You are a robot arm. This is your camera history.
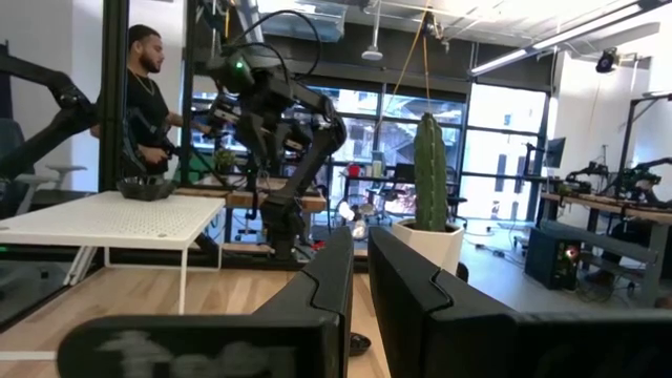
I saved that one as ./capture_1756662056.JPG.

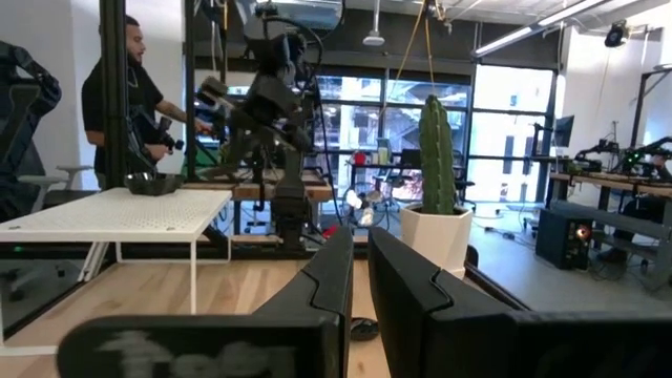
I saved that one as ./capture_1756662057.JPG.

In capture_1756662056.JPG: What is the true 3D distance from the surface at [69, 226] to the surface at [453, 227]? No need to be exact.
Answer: 25 inches
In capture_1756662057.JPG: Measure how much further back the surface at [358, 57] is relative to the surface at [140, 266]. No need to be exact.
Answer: 152 inches
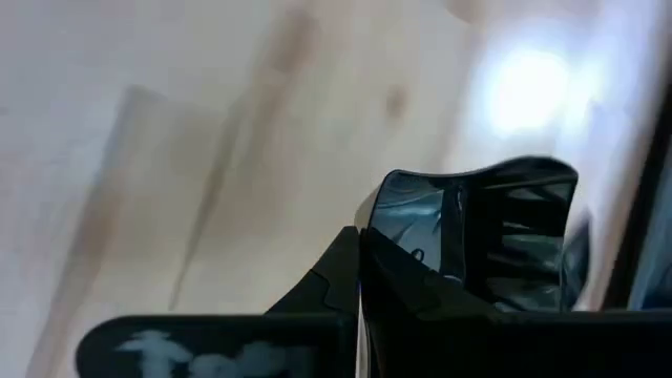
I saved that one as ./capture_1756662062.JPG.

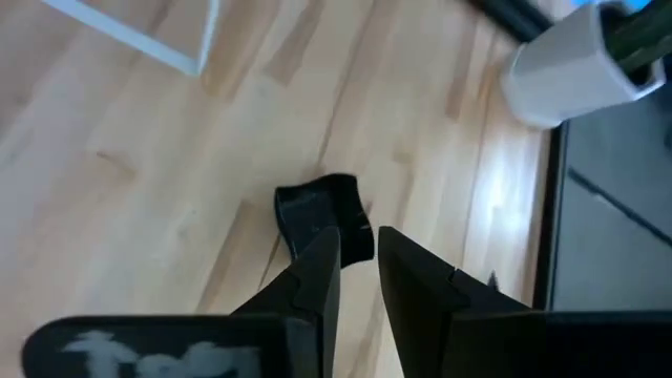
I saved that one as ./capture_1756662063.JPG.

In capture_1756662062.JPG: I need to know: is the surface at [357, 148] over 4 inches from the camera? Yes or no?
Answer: yes
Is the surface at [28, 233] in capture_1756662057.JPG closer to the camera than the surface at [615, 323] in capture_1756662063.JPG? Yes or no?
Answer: no
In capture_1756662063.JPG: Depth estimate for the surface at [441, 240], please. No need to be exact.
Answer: 16 inches
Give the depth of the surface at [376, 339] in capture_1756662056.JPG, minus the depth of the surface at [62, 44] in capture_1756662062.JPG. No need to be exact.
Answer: 15 inches
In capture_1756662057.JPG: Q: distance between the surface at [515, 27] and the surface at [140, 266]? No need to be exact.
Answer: 211 inches
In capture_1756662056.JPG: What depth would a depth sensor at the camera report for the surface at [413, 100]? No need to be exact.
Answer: 185 inches
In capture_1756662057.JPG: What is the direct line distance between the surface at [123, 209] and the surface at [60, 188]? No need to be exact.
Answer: 99 inches
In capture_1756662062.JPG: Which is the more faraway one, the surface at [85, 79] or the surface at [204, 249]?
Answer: the surface at [204, 249]
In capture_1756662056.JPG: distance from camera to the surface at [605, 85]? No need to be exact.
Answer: 162 inches
